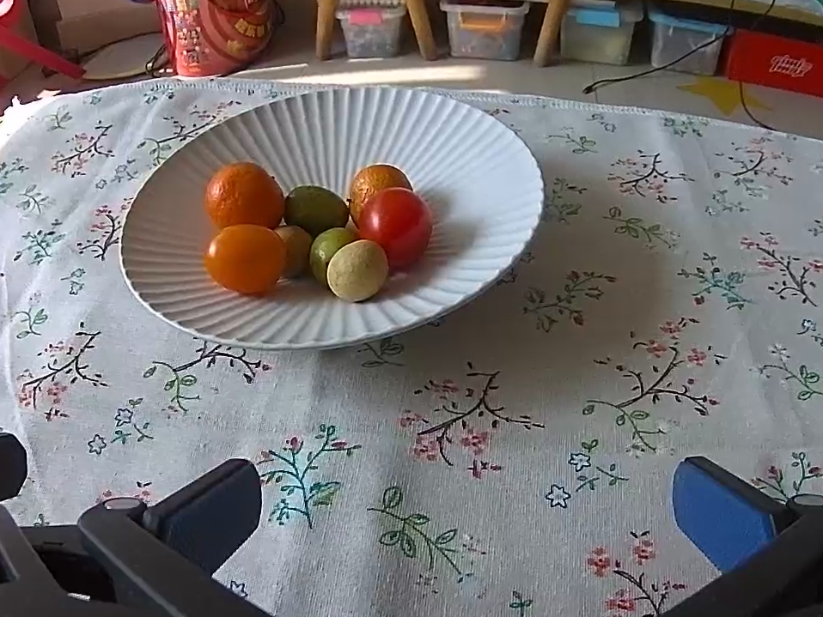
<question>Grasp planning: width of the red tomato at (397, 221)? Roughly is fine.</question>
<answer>34mm.</answer>
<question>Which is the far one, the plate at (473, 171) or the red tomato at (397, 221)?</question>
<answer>The plate.</answer>
